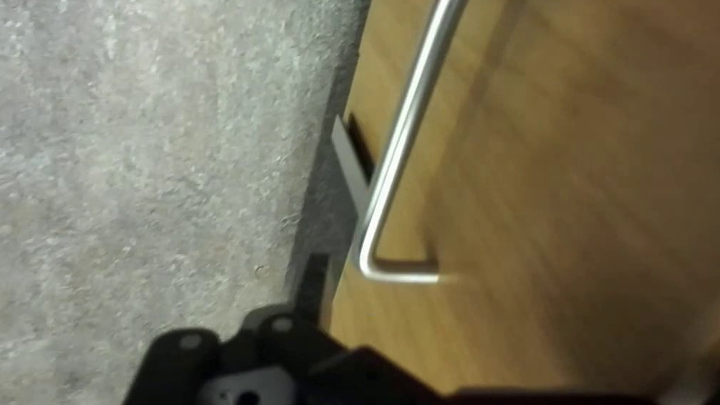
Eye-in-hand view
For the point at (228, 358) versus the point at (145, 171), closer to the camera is the point at (228, 358).
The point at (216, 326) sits 132.0 cm from the camera.
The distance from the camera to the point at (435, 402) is 8.5 cm.
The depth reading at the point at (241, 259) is 119.6 cm.
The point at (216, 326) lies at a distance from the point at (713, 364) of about 132.7 cm.
